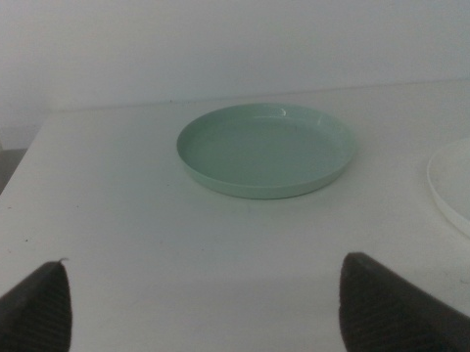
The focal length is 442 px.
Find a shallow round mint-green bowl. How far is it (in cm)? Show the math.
Location: (267, 149)
Opposite edges: (177, 151), (355, 151)
Span in the image = 355 - 177 = 178 px
Actual span: about 18.1 cm
Distance from the camera = focal length * actual span / span in the image = 442 * 18.1 / 178 = 44.9 cm
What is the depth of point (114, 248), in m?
0.36
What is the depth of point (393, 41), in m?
0.58
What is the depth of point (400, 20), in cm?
57.0
